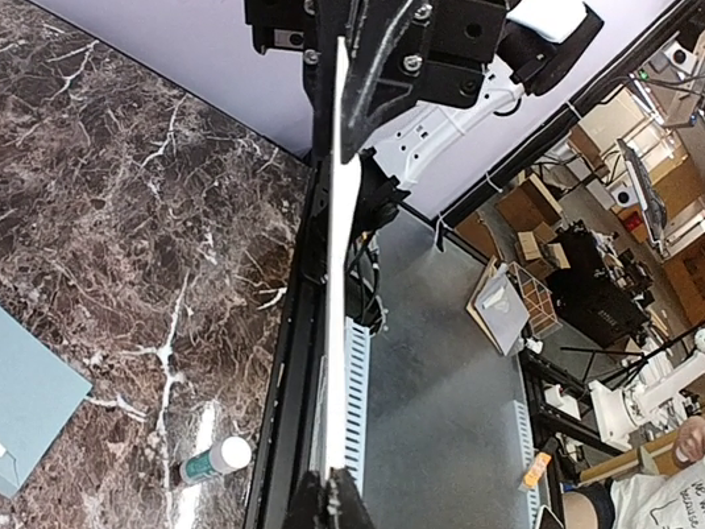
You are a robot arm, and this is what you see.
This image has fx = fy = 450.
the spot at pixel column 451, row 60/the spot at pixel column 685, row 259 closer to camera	The spot at pixel column 451, row 60.
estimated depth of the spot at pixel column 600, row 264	3187 millimetres.
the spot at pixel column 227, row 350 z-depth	436 millimetres.
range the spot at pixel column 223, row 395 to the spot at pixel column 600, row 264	3464 millimetres.
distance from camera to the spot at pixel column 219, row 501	341 millimetres.
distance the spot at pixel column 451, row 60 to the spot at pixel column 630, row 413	979 millimetres.
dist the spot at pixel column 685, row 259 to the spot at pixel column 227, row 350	5174 millimetres.
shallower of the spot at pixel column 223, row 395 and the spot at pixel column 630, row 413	The spot at pixel column 223, row 395.
